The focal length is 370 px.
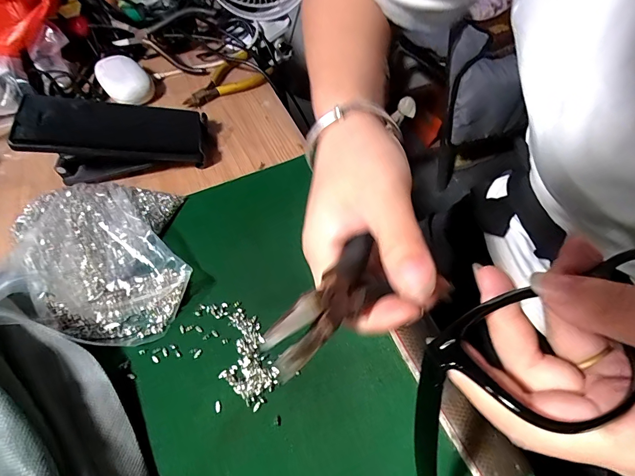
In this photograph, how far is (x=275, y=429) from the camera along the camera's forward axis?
9.63 inches

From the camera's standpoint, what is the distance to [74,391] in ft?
0.817

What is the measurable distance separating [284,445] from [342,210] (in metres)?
0.164

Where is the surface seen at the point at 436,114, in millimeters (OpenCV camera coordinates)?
(481, -499, 1511)

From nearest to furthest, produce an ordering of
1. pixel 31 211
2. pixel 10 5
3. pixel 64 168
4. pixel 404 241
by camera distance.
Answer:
pixel 404 241
pixel 31 211
pixel 64 168
pixel 10 5

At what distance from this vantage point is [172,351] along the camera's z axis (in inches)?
11.06

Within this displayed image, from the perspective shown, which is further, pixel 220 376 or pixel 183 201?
pixel 183 201

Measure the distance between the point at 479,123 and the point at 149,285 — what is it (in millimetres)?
1106

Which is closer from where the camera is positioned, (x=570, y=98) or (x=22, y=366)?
(x=570, y=98)

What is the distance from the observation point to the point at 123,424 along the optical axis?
0.792 feet

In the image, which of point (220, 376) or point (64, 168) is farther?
point (64, 168)

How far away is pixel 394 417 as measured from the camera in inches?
9.64

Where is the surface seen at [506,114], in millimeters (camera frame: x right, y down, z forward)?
(575, -377, 1136)

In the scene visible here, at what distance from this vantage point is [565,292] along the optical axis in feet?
0.460

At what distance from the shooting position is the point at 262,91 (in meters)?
0.474

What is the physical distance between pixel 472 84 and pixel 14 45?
40.74 inches

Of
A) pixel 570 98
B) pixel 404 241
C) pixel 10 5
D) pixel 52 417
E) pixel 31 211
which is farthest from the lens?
pixel 10 5

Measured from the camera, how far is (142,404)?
26.1 centimetres

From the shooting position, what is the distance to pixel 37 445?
0.203 meters

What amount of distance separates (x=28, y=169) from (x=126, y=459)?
0.336m

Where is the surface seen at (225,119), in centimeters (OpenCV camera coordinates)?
(-10.9, -14.1, 44.3)

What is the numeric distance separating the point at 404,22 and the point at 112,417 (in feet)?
1.147

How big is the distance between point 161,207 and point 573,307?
12.85 inches
